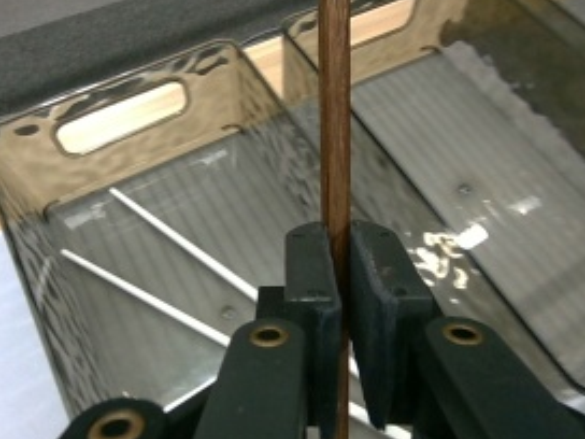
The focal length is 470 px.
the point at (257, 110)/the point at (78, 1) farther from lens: the point at (78, 1)
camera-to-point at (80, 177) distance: 12.1 inches
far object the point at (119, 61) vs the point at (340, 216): the point at (119, 61)
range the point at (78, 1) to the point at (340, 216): 58.6 inches
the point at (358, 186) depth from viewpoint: 10.9 inches
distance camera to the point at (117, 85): 10.6 inches
